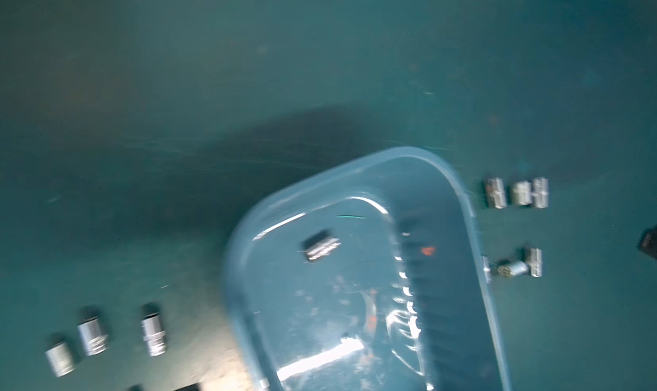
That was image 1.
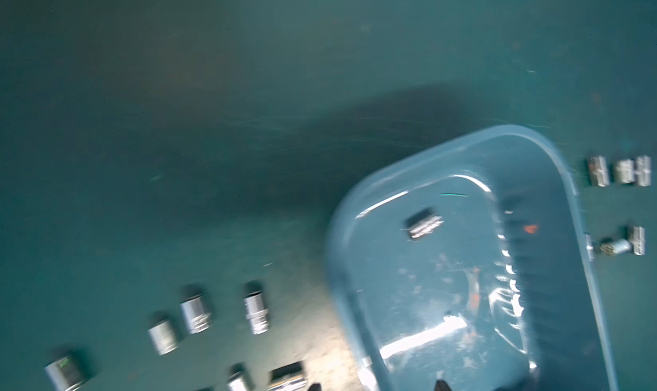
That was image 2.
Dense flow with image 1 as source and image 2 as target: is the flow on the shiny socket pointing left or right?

Right

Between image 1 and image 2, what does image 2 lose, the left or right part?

Right

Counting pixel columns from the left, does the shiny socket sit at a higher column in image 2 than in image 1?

Yes

